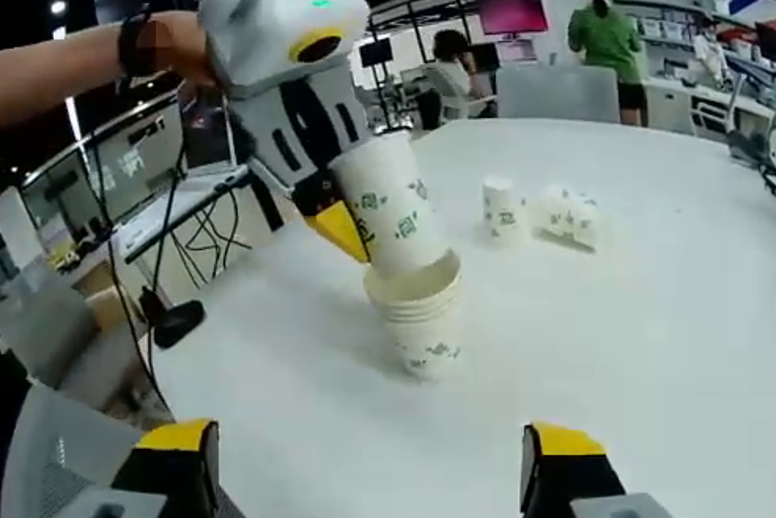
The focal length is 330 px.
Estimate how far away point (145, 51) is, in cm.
16.0
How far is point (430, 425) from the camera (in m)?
0.236
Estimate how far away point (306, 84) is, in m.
0.175
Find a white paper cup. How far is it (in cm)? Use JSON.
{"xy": [378, 178], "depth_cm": 18.9}
